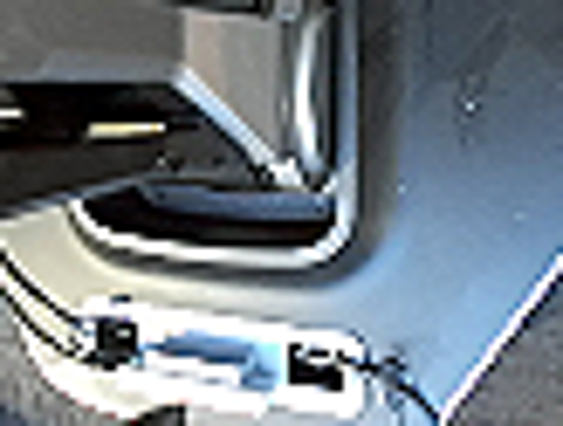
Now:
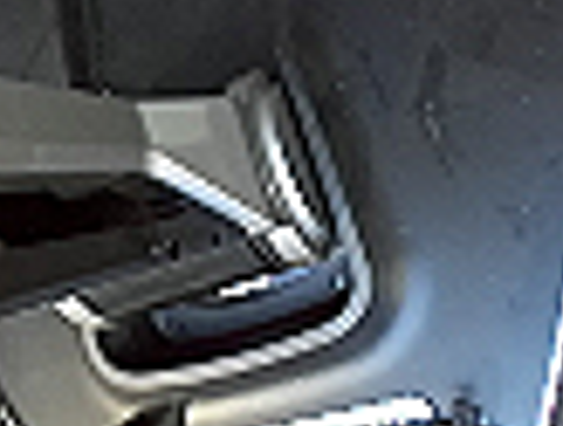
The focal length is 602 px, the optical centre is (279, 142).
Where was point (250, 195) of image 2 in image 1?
[264, 126]
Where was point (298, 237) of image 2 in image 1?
[297, 171]
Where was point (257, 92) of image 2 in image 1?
[307, 11]
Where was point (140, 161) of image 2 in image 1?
[168, 72]
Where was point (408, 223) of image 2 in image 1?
[407, 184]
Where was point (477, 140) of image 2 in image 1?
[505, 131]
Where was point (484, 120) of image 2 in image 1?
[521, 113]
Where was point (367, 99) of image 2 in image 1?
[414, 49]
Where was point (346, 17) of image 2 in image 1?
out of view
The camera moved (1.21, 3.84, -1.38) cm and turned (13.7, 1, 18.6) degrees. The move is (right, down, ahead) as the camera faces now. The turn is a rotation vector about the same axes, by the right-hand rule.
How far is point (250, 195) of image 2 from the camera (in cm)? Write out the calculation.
Same point in image 1: (264, 126)
Lens distortion: small
With the camera's turn undone = (264, 126) rotated by (-13.7, -1, -18.6) degrees = (272, 277)
Disparity in y = 277 − 195 = 82 px
Pixels from centre = 277 − 142 = 135 px
Depth = (focal length × move down − pixels from centre × move ahead) ÷ disparity = (602 × 3.84 − 135 × (-1.38)) ÷ 82 = (2311.68 − (-186.3)) ÷ 82 = 2497.98 ÷ 82 = 30.5 cm
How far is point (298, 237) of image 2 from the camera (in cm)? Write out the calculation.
Same point in image 1: (297, 171)
Lens distortion: small
With the camera's turn undone = (297, 171) rotated by (-13.7, -1, -18.6) degrees = (320, 311)
Disparity in y = 311 − 237 = 74 px
Pixels from centre = 311 − 142 = 169 px
Depth = (focal length × move down − pixels from centre × move ahead) ÷ disparity = (602 × 3.84 − 169 × (-1.38)) ÷ 74 = (2311.68 − (-233.22)) ÷ 74 = 2544.9 ÷ 74 = 34.4 cm
